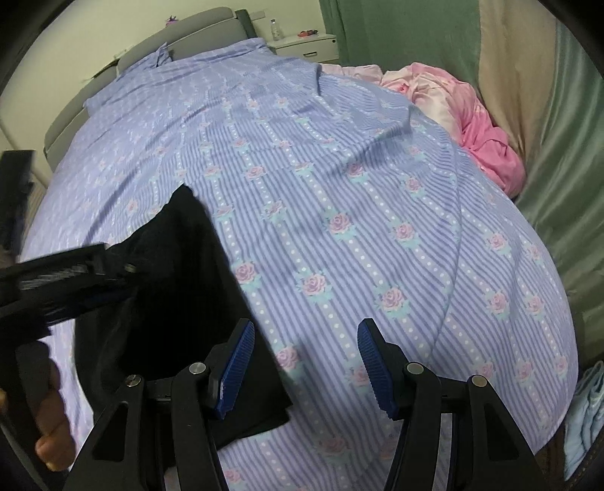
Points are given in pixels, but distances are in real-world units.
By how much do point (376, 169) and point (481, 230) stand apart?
13.4 cm

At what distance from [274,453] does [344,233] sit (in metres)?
0.20

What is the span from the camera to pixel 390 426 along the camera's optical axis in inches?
5.33

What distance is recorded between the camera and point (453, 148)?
9.43 inches

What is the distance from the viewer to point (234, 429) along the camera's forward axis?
0.14 meters

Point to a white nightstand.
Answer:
[305,45]

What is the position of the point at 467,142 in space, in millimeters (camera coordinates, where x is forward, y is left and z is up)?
(571, -546, 398)

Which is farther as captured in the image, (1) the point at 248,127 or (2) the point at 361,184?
(1) the point at 248,127

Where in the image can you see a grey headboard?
(196, 27)

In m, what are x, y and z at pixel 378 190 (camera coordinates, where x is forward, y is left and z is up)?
(0.223, -0.074, 0.071)

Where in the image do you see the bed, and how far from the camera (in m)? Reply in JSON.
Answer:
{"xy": [339, 211], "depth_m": 0.218}

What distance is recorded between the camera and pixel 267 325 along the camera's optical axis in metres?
0.18

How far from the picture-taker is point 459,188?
21.3 centimetres

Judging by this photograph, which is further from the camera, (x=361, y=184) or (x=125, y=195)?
(x=125, y=195)

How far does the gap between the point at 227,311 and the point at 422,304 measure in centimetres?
16.2

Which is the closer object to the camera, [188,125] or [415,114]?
[415,114]

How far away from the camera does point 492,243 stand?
185 millimetres

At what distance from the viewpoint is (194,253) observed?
0.21 m

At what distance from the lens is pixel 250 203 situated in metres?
0.24

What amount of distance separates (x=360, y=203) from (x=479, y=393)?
19.3cm
